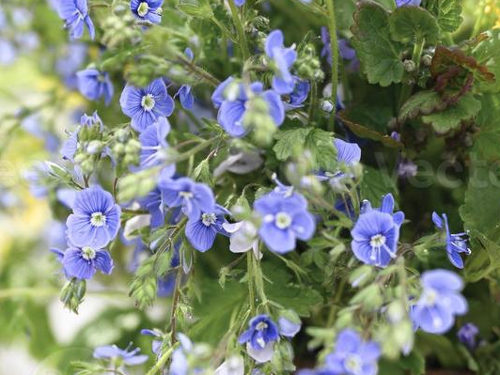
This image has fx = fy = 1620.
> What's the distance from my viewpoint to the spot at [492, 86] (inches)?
11 in.
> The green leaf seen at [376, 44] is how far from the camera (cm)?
27 cm.
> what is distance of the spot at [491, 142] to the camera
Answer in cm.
28 cm.
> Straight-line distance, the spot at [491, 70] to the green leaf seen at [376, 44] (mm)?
19 mm.
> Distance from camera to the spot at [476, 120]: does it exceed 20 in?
No.
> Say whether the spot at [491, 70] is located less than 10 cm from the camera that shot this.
No.
